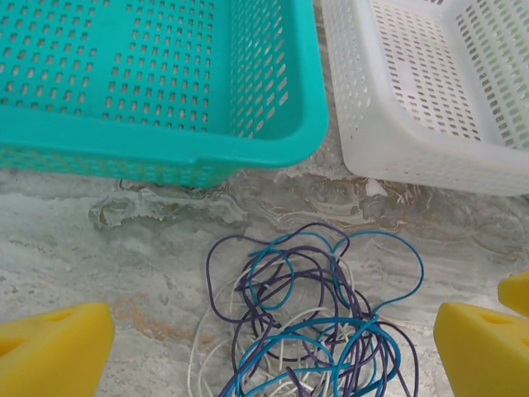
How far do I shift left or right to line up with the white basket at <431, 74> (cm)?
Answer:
18.5 cm to the right
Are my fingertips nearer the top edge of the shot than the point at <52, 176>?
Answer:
no
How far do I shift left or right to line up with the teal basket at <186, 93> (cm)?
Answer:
7.1 cm to the left
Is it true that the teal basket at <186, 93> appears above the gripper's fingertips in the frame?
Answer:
yes
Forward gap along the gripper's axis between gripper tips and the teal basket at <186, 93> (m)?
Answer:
0.206 m
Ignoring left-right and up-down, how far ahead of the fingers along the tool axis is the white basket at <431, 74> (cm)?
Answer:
33.7 cm
